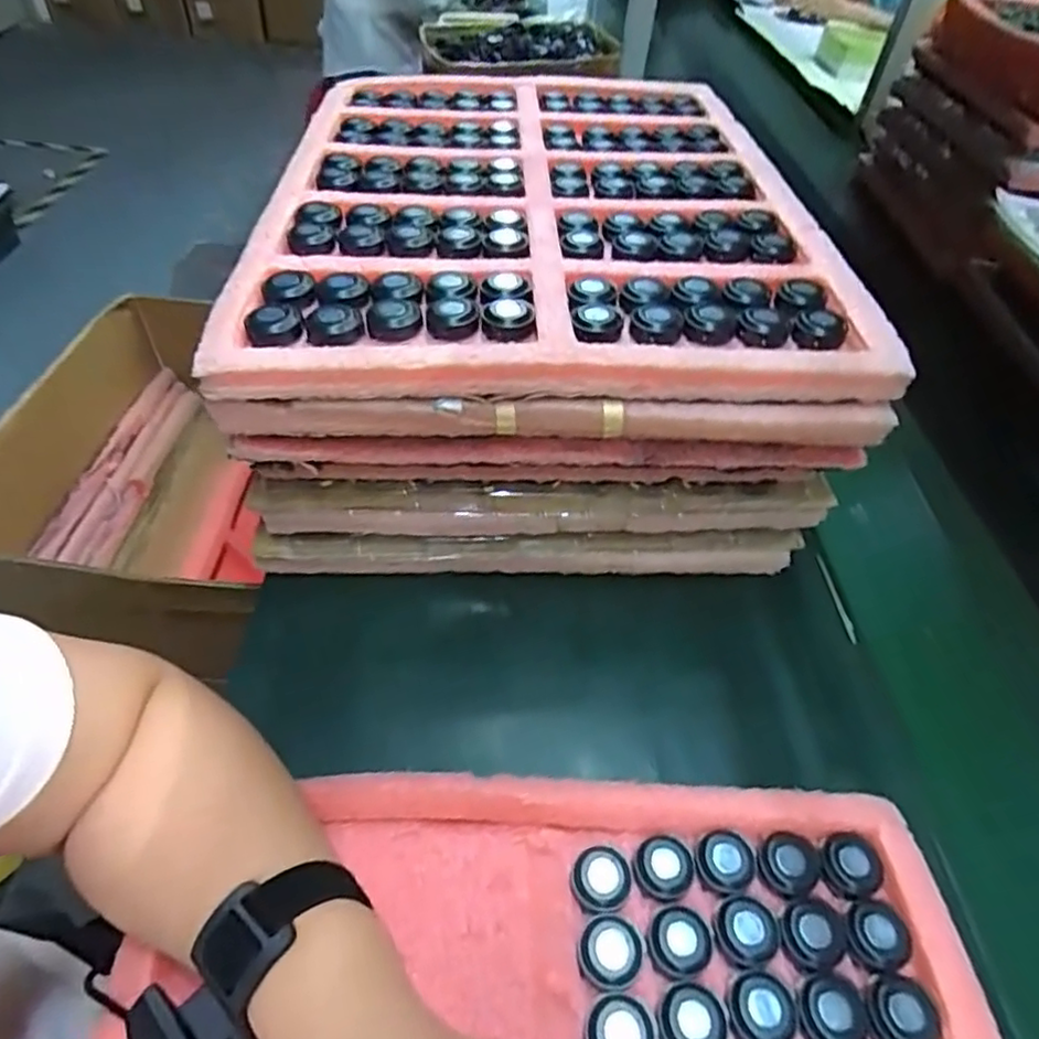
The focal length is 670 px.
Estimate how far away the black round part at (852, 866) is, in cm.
33.3
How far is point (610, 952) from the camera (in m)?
0.301
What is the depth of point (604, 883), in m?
0.322
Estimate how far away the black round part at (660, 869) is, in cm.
33.1
